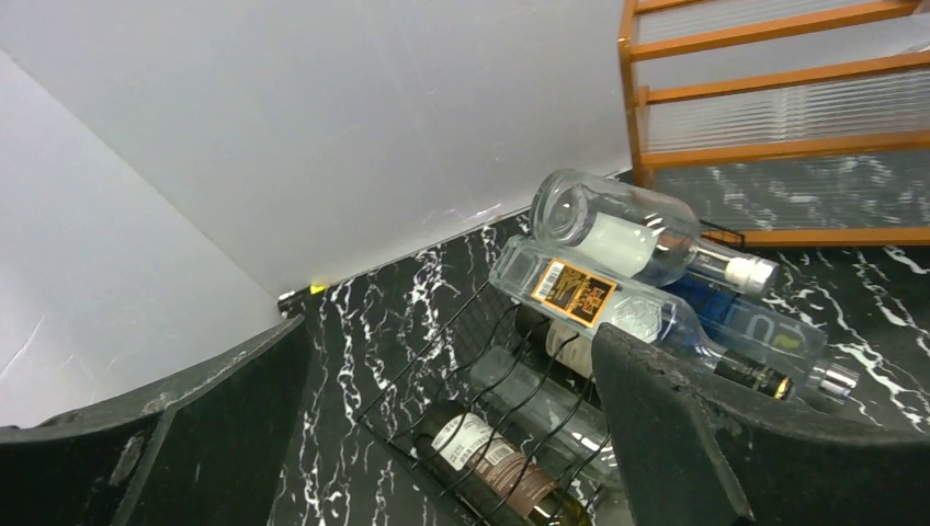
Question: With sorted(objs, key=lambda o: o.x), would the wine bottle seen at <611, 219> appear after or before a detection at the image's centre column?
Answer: After

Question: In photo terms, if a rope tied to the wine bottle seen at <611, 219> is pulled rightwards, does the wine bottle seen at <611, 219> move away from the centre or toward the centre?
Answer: Away from the centre

